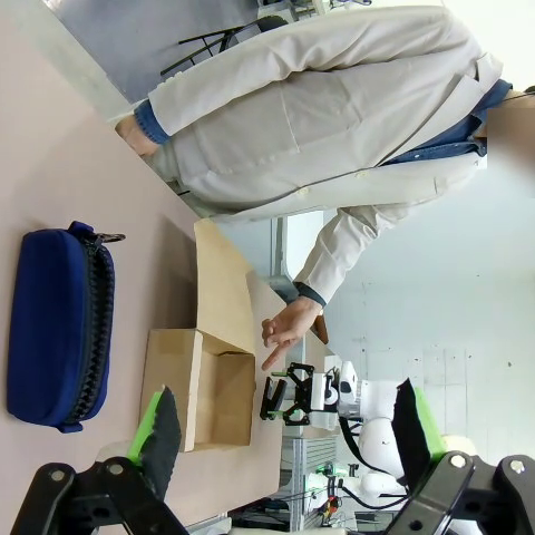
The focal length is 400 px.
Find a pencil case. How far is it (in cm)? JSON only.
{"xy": [64, 294], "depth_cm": 36.7}
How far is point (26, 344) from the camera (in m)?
0.365
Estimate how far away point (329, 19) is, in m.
0.546
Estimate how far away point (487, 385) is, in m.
2.865
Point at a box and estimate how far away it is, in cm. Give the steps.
Position in the image: (212, 396)
Opposite edges: (194, 449), (211, 222)
Span in the image = sqrt((211 - 194)^2 + (449 - 222)^2) = 228 px
Actual span ≈ 41.1 cm
Depth = focal length * actual span / span in the image = 400 * 41.1 / 228 = 72.1 cm
